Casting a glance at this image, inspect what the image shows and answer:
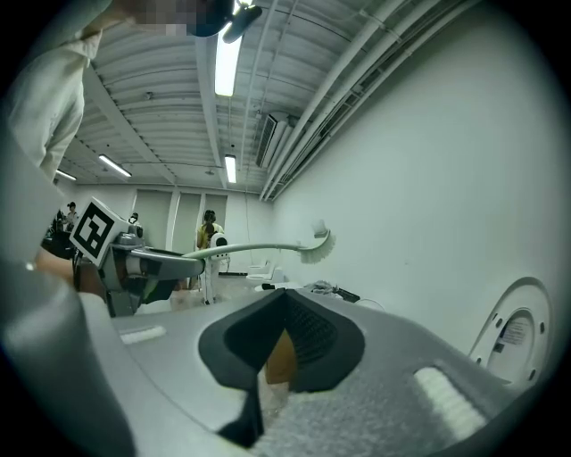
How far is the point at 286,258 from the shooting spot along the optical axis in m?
2.846

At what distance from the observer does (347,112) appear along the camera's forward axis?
113.9cm

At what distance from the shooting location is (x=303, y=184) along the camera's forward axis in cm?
232.9

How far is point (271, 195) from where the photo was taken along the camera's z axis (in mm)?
4132

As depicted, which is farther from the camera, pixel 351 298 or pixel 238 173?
pixel 238 173

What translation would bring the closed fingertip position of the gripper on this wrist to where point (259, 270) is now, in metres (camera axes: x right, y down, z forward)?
(-0.625, 1.047, 3.160)

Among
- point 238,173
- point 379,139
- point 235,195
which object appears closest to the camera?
point 379,139

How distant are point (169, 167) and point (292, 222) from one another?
11.612ft

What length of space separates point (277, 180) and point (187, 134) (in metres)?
1.991

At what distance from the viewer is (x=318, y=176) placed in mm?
1879

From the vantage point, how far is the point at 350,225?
1237mm

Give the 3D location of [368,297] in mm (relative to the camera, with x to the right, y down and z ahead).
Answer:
(690, 585, 925)

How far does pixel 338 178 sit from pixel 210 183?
393.3 centimetres

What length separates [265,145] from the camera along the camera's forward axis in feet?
6.303

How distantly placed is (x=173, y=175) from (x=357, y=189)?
4.666 metres

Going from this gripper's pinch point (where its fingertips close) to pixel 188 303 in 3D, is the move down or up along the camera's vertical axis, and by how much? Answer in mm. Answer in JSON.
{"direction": "down", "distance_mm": 1286}

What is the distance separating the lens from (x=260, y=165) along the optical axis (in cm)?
251.0

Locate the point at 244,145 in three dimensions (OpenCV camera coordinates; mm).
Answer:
(-733, -1506, 2241)

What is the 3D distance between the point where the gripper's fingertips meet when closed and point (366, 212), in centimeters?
120.0

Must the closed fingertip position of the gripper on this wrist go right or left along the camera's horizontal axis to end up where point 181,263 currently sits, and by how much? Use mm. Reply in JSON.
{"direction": "left", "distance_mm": 131}

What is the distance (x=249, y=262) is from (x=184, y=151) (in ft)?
11.173

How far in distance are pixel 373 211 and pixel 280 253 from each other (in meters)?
2.572

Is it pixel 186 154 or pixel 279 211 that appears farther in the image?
pixel 279 211

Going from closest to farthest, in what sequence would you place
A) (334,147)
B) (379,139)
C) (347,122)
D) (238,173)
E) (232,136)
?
1. (379,139)
2. (347,122)
3. (334,147)
4. (232,136)
5. (238,173)

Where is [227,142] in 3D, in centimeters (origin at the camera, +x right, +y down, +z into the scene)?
(-104.1, -154.7, 215.9)

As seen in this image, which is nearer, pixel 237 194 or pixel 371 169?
pixel 371 169

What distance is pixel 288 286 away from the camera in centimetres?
195.9
